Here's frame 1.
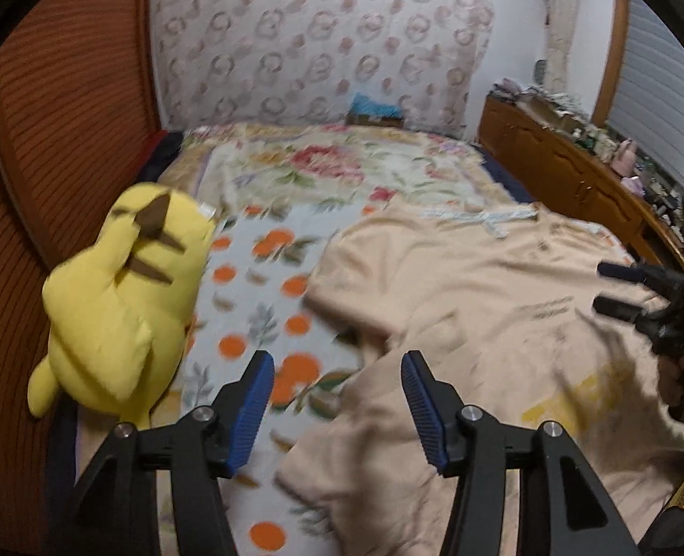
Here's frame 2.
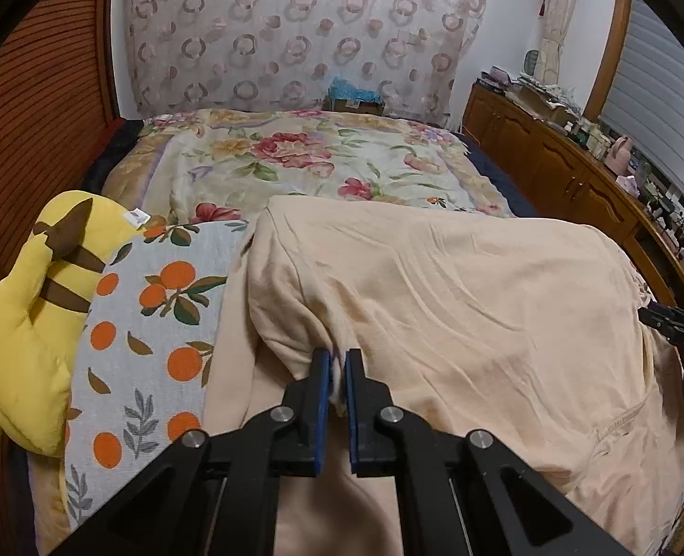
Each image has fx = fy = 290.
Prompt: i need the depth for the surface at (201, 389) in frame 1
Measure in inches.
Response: 6.5 inches

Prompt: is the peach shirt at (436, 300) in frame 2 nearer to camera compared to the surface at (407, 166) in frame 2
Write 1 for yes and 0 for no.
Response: 1

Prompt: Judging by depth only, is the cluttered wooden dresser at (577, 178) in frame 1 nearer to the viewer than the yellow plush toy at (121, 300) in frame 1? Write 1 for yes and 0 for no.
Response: 0

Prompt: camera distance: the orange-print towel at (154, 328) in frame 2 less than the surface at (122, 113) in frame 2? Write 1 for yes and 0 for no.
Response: 1

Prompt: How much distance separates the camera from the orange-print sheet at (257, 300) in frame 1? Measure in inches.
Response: 8.6 inches

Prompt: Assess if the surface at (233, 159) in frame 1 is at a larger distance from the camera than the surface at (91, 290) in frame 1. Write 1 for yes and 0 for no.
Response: 1

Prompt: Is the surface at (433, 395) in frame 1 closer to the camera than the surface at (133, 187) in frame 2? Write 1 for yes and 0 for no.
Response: 1

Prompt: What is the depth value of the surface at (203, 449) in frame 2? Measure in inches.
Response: 2.3 inches

